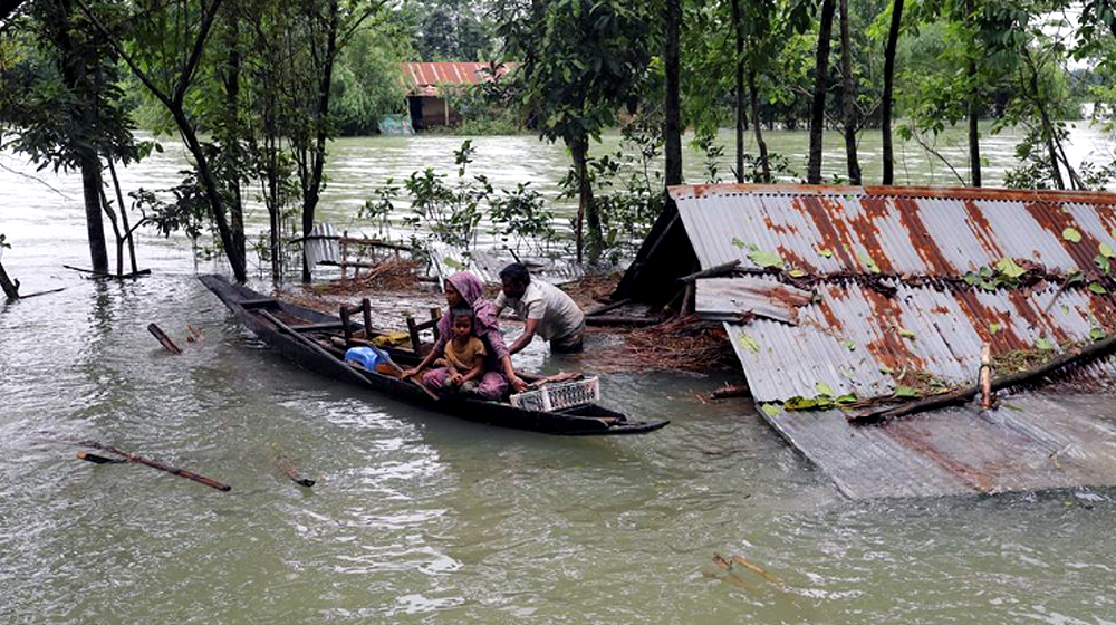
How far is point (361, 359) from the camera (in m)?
9.08
